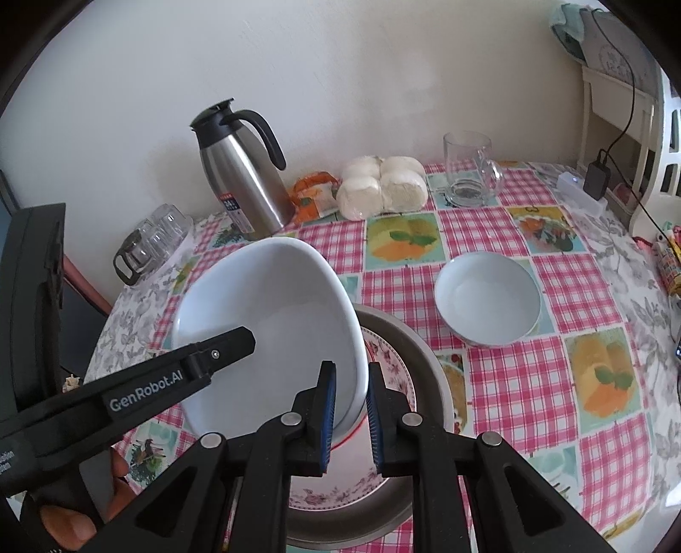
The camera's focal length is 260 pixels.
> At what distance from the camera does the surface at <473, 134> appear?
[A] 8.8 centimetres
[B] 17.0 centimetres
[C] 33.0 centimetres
[C] 33.0 centimetres
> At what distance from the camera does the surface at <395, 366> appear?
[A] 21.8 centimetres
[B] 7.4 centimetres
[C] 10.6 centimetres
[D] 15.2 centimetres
[A] 21.8 centimetres
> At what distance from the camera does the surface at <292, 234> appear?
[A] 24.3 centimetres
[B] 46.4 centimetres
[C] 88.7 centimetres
[B] 46.4 centimetres
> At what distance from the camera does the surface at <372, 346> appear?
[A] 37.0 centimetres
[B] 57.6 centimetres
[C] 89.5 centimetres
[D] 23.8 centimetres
[D] 23.8 centimetres
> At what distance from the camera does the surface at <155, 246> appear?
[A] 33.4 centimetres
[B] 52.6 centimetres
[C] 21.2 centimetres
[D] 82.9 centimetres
[B] 52.6 centimetres
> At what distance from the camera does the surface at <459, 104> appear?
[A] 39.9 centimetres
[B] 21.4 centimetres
[A] 39.9 centimetres
